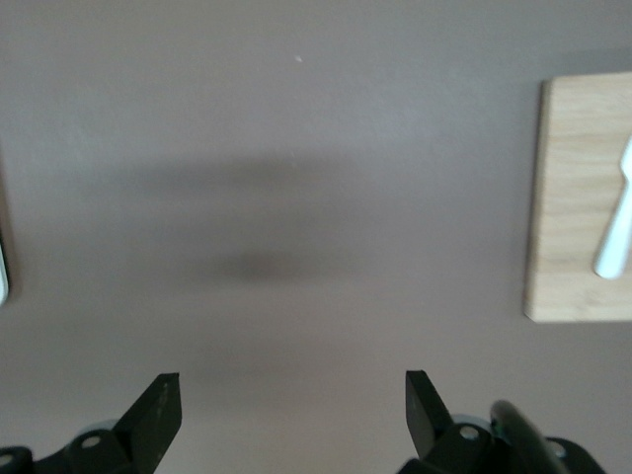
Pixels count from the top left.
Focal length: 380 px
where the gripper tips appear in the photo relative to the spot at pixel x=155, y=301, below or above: below
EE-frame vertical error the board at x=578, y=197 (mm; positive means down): -75
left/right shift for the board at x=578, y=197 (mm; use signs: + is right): 260
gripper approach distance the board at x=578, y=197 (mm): 204
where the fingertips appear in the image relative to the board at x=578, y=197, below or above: below
